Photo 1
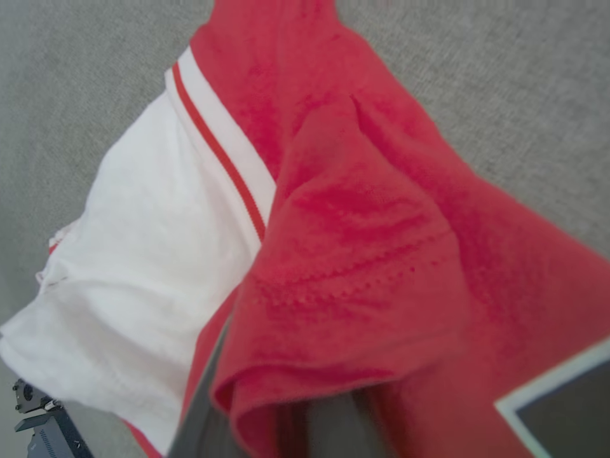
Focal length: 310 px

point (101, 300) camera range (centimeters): 10.3
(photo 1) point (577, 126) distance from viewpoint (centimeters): 8.2
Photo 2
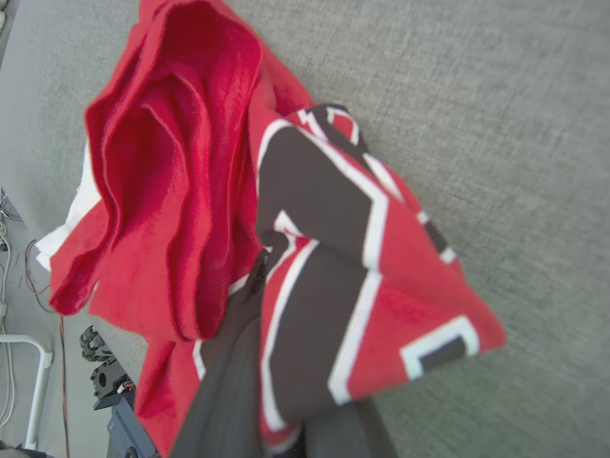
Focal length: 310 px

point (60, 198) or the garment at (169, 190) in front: garment at (169, 190)
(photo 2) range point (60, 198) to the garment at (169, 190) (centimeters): 21.2
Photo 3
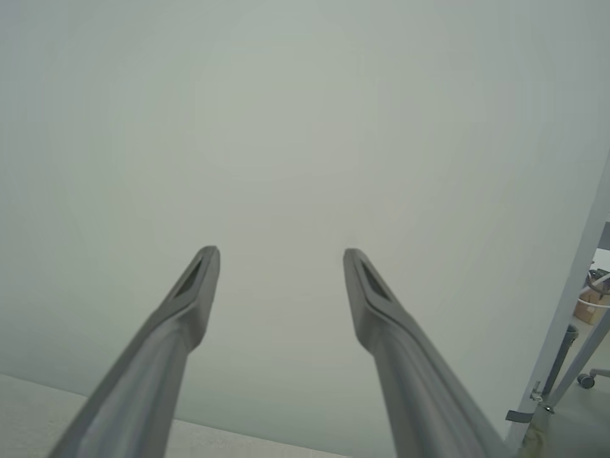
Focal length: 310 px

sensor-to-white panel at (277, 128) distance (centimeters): 45.3
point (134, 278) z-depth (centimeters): 48.9
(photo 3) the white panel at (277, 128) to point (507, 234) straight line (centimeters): 37.1
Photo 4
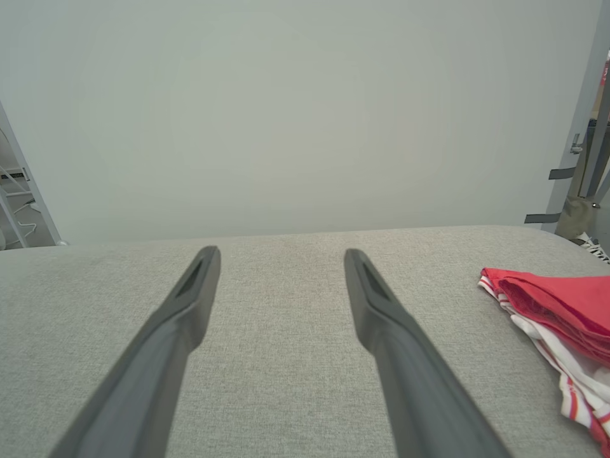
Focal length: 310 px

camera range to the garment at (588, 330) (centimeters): 23.1
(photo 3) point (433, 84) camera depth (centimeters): 44.5
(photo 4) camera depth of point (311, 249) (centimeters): 41.8
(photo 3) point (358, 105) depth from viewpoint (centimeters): 44.7
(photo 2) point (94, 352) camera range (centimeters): 46.6
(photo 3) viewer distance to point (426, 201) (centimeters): 47.4
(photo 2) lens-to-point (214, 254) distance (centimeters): 9.2
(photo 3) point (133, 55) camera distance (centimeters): 44.1
